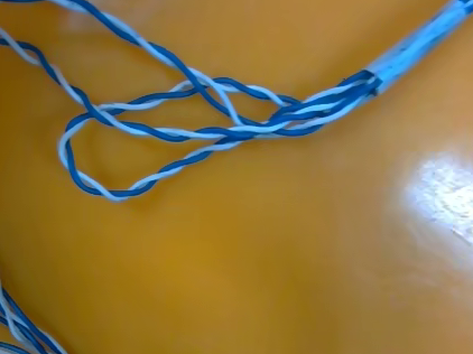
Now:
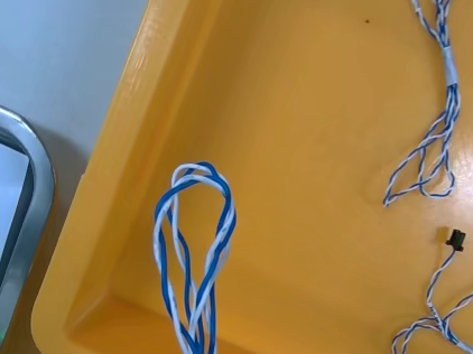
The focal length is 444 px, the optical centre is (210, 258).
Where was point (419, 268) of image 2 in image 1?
out of view
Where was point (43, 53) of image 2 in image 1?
out of view
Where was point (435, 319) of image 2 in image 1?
out of view
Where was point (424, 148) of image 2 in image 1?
out of view
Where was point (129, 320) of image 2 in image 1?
out of view
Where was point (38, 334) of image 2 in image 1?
out of view
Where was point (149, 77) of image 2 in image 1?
out of view
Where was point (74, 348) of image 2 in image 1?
out of view
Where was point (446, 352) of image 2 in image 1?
out of view
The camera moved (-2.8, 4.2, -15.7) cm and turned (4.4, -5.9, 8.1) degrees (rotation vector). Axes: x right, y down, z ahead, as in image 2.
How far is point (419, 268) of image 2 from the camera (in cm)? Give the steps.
Match in image 1: out of view, so can't triangulate
Depth by eye ≈ 26.3 cm
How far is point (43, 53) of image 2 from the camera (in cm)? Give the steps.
Match in image 1: out of view, so can't triangulate
Depth by eye ≈ 24.4 cm
